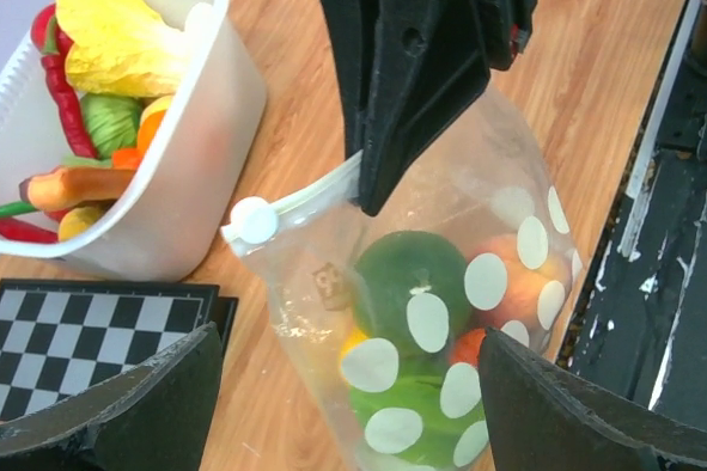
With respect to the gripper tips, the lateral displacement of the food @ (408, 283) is twenty-seven millimetres right.
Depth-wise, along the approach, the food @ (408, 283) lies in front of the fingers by seventy-three millimetres.
